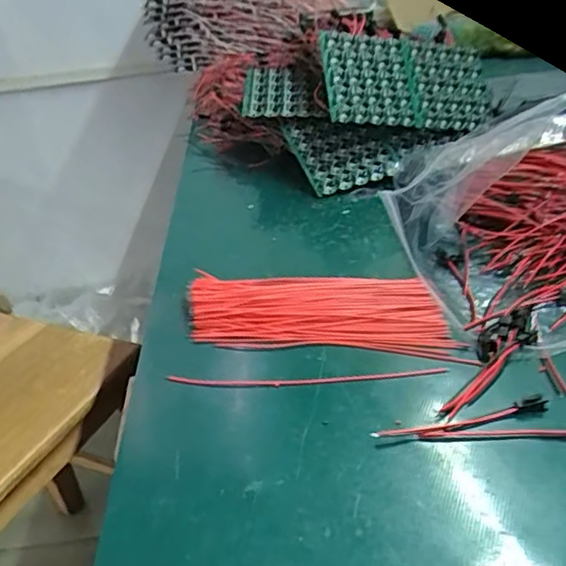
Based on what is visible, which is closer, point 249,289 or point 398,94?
point 249,289

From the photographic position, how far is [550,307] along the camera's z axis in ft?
1.368

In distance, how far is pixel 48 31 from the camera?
130.1 centimetres

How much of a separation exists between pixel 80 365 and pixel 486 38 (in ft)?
2.725

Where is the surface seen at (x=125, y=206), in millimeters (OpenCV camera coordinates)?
(-414, -202, 1581)

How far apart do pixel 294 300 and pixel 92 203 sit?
49.68 inches

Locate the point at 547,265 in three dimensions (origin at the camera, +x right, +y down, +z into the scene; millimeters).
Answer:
(196, -13, 446)

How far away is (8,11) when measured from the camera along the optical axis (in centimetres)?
129.8

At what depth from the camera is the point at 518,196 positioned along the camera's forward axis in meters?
0.517

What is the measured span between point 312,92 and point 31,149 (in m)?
1.039

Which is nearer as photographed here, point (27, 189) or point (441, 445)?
point (441, 445)

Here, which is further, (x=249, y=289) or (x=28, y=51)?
(x=28, y=51)

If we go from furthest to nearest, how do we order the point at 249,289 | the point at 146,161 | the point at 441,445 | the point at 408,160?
the point at 146,161, the point at 408,160, the point at 249,289, the point at 441,445

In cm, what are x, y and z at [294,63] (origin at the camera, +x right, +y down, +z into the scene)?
(1.5, -27.8, 76.3)

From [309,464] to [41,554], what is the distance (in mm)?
991

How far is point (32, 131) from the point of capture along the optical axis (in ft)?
4.729

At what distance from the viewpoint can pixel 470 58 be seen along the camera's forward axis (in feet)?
2.256

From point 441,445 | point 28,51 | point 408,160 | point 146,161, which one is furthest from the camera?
point 146,161

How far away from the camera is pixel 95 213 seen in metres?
1.581

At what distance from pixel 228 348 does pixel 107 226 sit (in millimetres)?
1287

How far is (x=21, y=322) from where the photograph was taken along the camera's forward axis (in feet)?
2.741

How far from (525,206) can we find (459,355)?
18.8 centimetres

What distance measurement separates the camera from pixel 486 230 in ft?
1.646
